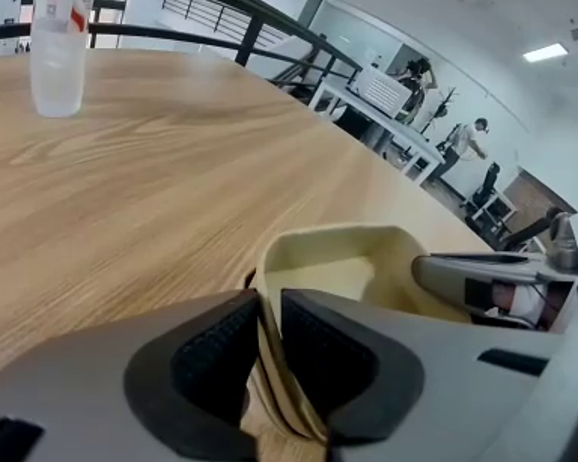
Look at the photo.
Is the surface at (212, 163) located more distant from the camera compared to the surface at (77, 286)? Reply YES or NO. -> YES
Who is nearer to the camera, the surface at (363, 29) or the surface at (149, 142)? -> That would be the surface at (149, 142).
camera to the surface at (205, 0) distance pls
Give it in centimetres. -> It's roughly 370.4 cm from the lens.
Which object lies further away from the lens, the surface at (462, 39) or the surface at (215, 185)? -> The surface at (462, 39) lies farther out.
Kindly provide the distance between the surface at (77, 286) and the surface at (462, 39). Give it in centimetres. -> approx 542.3 cm
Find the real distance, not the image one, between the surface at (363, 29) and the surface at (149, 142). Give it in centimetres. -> They're about 635.8 cm apart.
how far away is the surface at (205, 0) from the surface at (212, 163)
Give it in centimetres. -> My estimate is 704.4 cm.
